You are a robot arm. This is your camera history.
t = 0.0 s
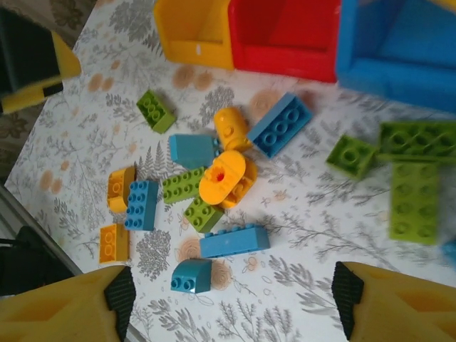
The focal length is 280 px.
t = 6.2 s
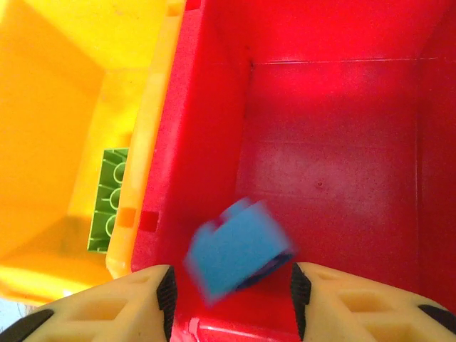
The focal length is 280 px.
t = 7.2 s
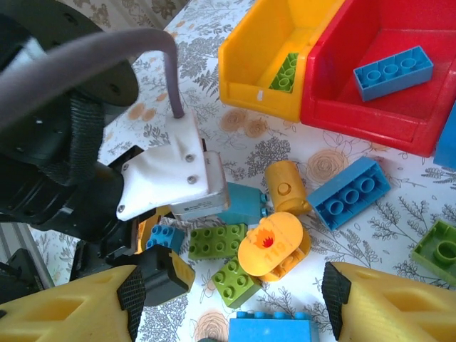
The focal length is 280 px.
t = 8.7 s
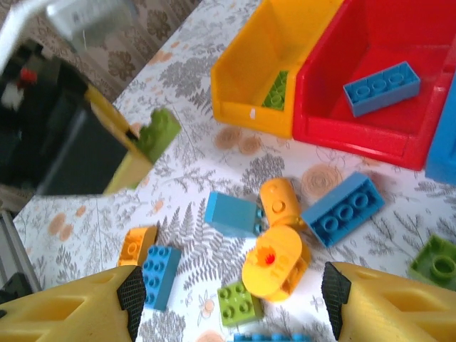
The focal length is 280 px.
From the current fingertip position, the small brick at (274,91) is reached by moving 2 inches right, 0 inches up and 12 inches forward.
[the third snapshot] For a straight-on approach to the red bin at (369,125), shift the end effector 5 inches right and 0 inches up.
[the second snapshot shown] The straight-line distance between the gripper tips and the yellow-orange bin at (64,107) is 7 inches.
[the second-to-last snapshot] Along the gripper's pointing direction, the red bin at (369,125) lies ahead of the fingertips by 7 inches.
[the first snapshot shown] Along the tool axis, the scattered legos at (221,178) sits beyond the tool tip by 8 inches.
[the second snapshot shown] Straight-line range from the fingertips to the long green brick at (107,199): 4 inches.
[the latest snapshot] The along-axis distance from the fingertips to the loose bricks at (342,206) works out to 5 inches.
